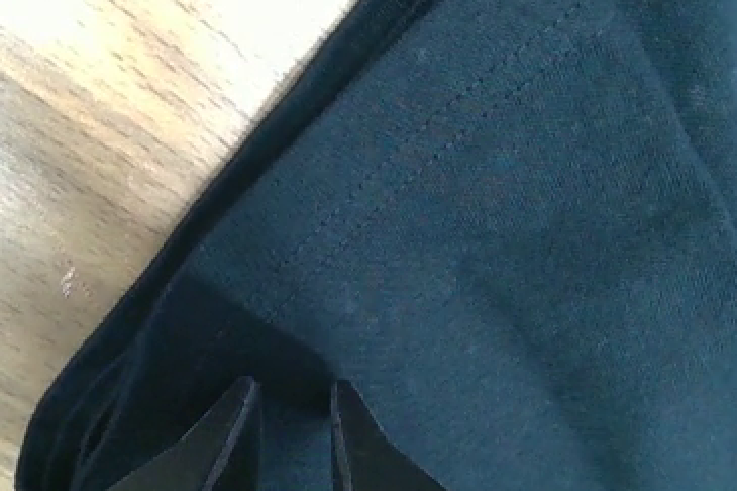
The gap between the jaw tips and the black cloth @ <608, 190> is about 8 centimetres.
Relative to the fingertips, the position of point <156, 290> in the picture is higher.
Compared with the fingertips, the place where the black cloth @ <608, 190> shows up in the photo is higher.
